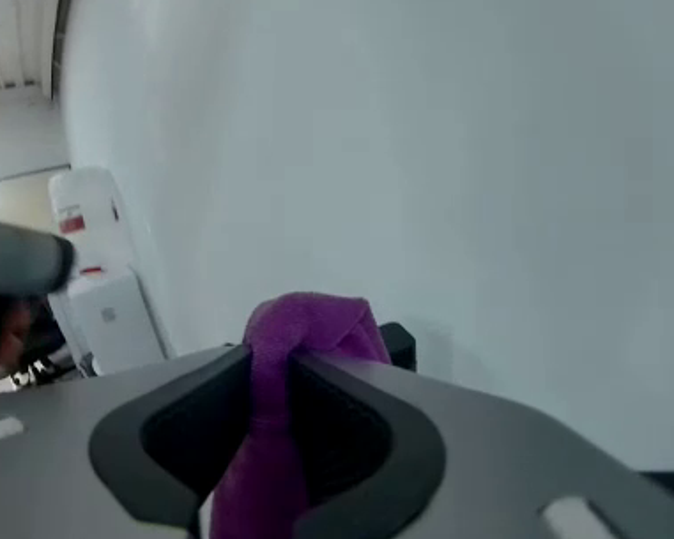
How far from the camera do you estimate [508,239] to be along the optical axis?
20.3cm

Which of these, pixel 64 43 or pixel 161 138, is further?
pixel 64 43

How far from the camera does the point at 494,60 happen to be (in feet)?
0.493

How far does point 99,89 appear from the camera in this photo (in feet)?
2.064

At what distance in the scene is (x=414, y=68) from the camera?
0.180m

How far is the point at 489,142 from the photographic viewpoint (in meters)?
0.180

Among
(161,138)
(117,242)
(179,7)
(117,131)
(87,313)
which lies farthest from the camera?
(117,242)

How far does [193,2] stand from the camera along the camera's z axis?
252 mm

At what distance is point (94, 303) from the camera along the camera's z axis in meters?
0.785

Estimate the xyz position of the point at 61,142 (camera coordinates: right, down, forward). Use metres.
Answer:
(-3.299, -1.418, 1.924)

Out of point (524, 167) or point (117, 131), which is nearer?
point (524, 167)

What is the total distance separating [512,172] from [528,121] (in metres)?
0.039

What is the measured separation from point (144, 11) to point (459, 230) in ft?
2.459

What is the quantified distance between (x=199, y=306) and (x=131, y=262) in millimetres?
639

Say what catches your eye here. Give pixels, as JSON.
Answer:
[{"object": "cloth", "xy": [259, 515]}]

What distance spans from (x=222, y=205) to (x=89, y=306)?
87.9 cm

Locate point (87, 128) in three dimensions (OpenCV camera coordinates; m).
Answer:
(-1.318, -0.716, 0.909)

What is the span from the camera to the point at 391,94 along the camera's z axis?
200 millimetres
